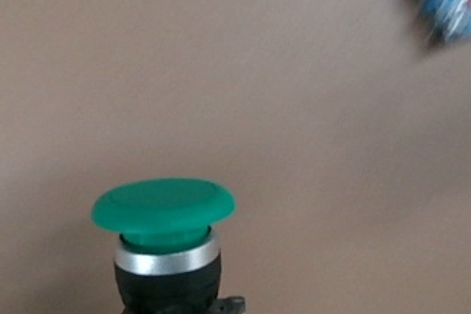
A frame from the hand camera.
Q1. how wide is the green-capped button seen at (162, 215), more than 2 inches?
A1. no

